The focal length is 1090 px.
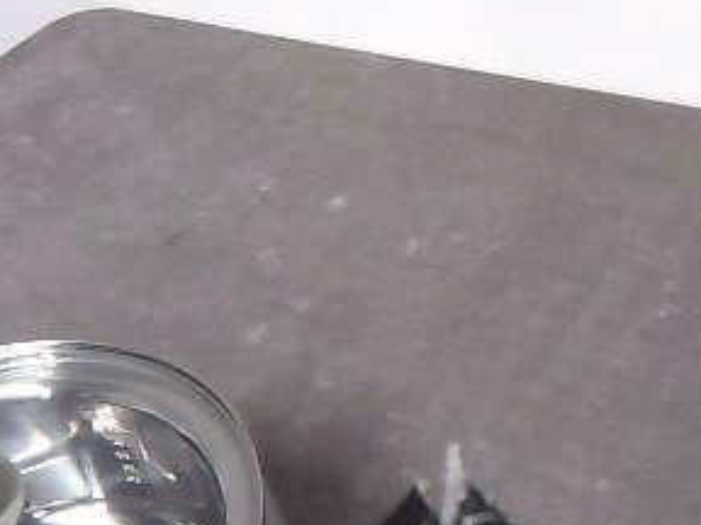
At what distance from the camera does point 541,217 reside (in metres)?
0.755

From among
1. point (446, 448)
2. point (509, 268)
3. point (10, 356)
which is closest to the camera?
point (10, 356)

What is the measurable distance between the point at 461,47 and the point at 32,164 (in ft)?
1.189

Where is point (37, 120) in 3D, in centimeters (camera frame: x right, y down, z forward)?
(-26.4, -12.0, 96.5)

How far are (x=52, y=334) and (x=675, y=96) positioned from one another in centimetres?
49.4

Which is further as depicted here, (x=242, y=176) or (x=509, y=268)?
(x=242, y=176)

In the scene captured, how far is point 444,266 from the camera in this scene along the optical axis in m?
0.732

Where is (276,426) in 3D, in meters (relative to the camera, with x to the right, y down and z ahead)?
(-0.043, 0.096, 0.645)

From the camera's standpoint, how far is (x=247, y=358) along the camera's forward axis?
69.4cm

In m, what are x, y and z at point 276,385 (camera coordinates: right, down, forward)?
(-0.045, 0.075, 0.672)

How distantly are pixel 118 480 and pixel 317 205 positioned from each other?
1.092 feet

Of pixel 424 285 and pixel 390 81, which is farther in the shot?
pixel 390 81

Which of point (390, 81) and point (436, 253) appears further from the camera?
point (390, 81)

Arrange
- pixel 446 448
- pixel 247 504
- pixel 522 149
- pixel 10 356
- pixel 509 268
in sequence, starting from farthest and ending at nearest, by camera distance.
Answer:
1. pixel 522 149
2. pixel 509 268
3. pixel 446 448
4. pixel 10 356
5. pixel 247 504

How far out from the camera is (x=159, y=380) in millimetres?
486

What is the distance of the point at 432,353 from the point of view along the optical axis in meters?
0.670

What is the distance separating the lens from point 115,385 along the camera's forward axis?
1.625 feet

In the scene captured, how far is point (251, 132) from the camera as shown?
0.900 m

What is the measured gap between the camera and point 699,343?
637 mm

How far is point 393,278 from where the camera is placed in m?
0.730

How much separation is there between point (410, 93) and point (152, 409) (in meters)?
0.492

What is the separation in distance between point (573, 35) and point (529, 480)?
0.417m

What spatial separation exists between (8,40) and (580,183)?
2.407ft
